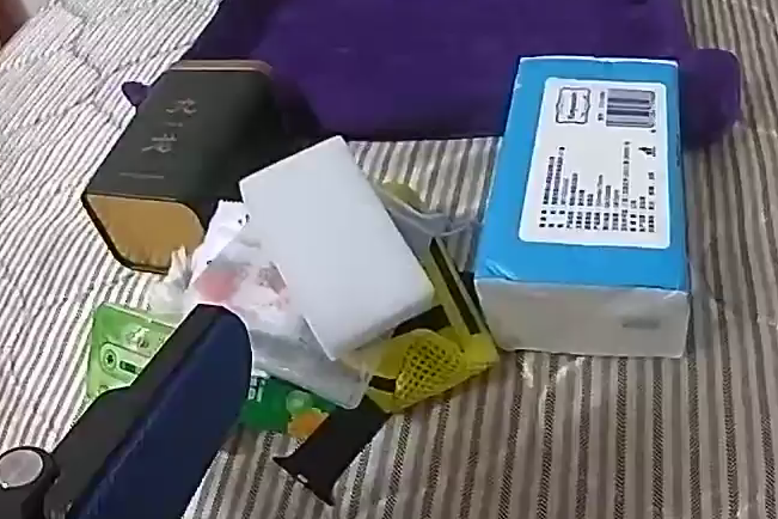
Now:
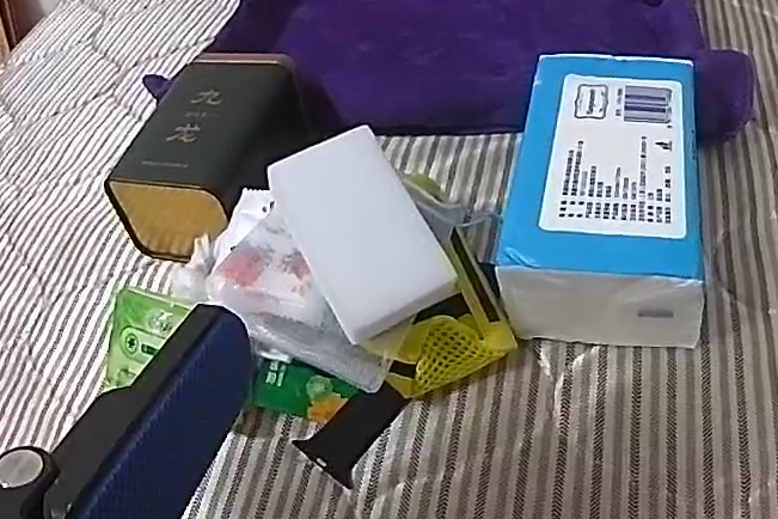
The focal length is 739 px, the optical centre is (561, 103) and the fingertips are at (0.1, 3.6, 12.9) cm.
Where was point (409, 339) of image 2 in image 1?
[388, 353]
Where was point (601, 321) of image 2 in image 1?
[585, 331]
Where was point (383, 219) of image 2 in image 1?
[358, 231]
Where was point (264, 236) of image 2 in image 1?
[241, 249]
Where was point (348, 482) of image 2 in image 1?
[330, 498]
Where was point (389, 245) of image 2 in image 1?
[364, 258]
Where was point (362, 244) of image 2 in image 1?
[338, 257]
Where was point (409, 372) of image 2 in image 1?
[389, 387]
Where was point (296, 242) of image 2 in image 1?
[272, 255]
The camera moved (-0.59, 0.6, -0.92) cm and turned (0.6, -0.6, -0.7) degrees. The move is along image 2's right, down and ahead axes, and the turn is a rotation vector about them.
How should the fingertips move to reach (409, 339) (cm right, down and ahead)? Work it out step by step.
Match in image 1: (388, 353)
Lens distortion: too large to triangulate
Estimated depth ≈ 30.3 cm
Right of the camera ≈ -6.6 cm
Down from the camera ≈ 10.2 cm
Offset = (right, down, depth) - fingertips = (-6.6, 10.2, 30.3) - (0.1, 3.6, 12.9) = (-6.7, 6.6, 17.4) cm
Is that point where the fingertips would close? no
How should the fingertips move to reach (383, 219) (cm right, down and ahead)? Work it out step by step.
Match in image 1: (358, 231)
Lens distortion: too large to triangulate
Estimated depth ≈ 29.5 cm
Right of the camera ≈ -7.3 cm
Down from the camera ≈ 4.8 cm
Offset = (right, down, depth) - fingertips = (-7.3, 4.8, 29.5) - (0.1, 3.6, 12.9) = (-7.4, 1.2, 16.6) cm
Is that point where the fingertips would close? no
